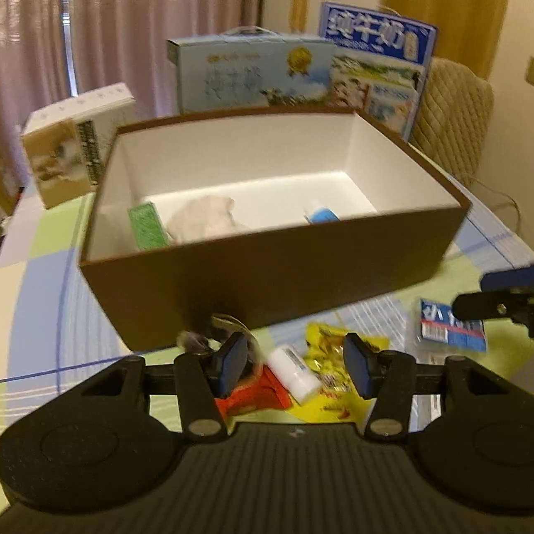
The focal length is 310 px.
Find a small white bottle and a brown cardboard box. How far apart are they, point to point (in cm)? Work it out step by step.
Small white bottle: pixel (294, 369), depth ≈ 23.9 cm
Brown cardboard box: pixel (271, 286), depth ≈ 24.8 cm
Difference in the image plane ≈ 6.9 cm
Depth difference = 24.8 - 23.9 = 0.9 cm
Total distance = sqrt(difference in the image plane^2 + depth difference^2) = sqrt(6.9^2 + 0.9^2) = 7.0 cm
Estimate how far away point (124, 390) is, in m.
0.07
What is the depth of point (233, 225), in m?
0.30
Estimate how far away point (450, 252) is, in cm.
39.4
